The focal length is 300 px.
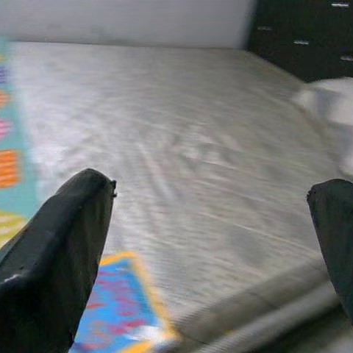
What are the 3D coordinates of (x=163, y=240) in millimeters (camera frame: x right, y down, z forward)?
(-24, 115, 542)

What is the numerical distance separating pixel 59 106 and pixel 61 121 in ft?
0.296

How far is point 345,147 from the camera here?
33.32 inches

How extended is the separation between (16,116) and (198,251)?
0.616 metres

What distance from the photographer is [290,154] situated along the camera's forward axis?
2.814 feet

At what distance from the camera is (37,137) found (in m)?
0.747

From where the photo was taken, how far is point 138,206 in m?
0.601

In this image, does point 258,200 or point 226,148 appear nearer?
point 258,200

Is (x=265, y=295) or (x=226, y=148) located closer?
(x=265, y=295)

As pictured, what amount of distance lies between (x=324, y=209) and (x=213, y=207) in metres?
0.538

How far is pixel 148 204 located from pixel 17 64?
81.8 centimetres

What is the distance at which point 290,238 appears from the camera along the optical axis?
0.592 metres

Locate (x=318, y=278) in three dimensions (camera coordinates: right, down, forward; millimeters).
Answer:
(262, 189, 543)

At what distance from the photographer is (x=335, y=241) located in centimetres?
8.6

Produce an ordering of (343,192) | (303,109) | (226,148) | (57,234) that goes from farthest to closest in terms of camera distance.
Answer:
(303,109)
(226,148)
(343,192)
(57,234)

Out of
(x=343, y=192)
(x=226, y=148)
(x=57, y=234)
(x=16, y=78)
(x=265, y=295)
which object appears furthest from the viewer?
(x=16, y=78)

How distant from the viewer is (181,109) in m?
0.979

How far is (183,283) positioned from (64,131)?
0.512 m

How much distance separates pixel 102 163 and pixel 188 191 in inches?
8.25

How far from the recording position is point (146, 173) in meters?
0.689

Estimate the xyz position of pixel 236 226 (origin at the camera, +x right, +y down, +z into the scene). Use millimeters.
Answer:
(121, 99, 595)

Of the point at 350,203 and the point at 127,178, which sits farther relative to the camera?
the point at 127,178

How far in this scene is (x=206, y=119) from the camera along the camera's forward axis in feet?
3.127
